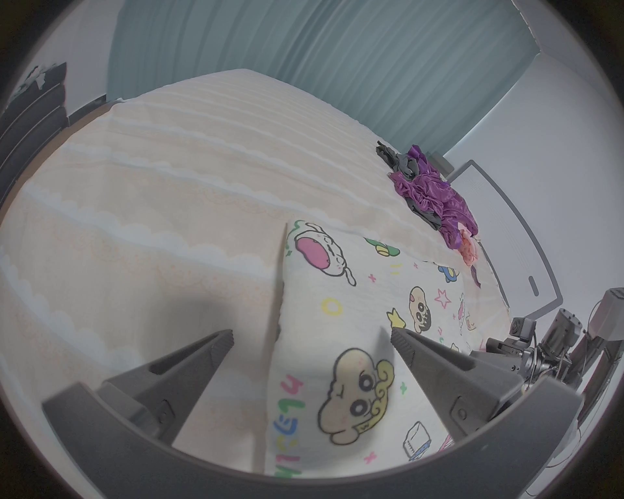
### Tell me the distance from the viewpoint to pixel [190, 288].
Close to 8.9 cm.

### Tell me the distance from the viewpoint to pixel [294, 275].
Close to 10.1 cm.

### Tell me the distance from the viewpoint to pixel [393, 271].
Close to 14.1 cm.

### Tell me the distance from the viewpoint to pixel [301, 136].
Close to 29.3 cm.

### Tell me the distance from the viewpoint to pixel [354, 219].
Close to 21.3 cm.

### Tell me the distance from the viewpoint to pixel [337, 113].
Close to 71.6 cm.

